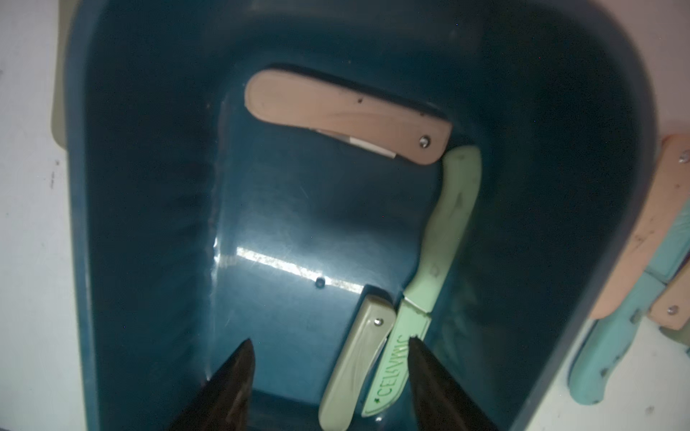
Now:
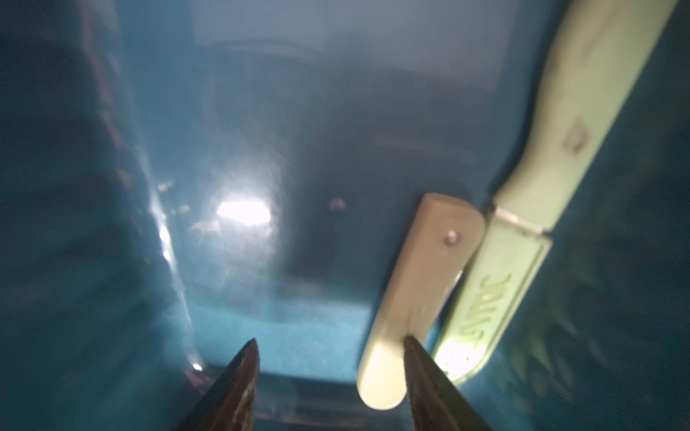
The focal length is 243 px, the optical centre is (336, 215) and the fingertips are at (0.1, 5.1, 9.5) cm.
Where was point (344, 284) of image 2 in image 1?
[318, 330]
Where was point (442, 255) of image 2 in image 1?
[374, 330]
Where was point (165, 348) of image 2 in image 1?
[192, 360]
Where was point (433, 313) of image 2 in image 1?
[368, 365]
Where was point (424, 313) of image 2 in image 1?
[363, 365]
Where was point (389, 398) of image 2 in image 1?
[337, 424]
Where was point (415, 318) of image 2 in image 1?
[358, 368]
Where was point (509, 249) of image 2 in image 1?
[411, 320]
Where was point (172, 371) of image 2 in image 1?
[192, 377]
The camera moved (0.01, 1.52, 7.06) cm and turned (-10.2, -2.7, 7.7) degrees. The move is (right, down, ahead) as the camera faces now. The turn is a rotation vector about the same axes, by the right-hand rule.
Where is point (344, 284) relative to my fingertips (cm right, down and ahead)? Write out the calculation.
Match in image 1: (318, 330)
Lens distortion: small
Without the rotation = (318, 330) rotated by (10.2, 2.7, -7.7) degrees = (342, 281)
Disparity in y = 281 - 284 = -3 px, too small to triangulate
Depth ≈ 10.0 cm
Right of the camera ≈ 0.3 cm
Down from the camera ≈ 2.6 cm
From the fingertips = (right, down, depth) - fingertips = (0.3, 2.6, 10.0) - (0.1, 5.1, 9.5) = (0.2, -2.5, 0.5) cm
Is that point where the fingertips would close? no
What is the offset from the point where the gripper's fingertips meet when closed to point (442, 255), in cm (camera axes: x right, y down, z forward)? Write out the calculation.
Match in image 1: (374, 330)
Lens distortion: small
Without the rotation = (374, 330) rotated by (10.2, 2.7, -7.7) degrees = (395, 275)
Disparity in x = 395 - 442 = -47 px
Pixels from centre = 395 - 336 = 59 px
Depth = (focal length × move right - pixels from centre × move ahead) / disparity = (243 × 0.01 - 59 × 7.06) / (-47) = (2.43 - 416.54) / (-47) = -414.11 / (-47) = 8.8 cm
Right of the camera = (x - centre x) × depth / focal length = (442 - 336) × 8.8 / 243 = 3.8 cm
Down from the camera = (y - centre y) × depth / focal length = (255 - 215) × 8.8 / 243 = 1.4 cm
From the fingertips = (right, down, depth) - fingertips = (3.8, 1.4, 8.8) - (0.1, 5.1, 9.5) = (3.7, -3.7, -0.7) cm
Is that point where the fingertips would close? no
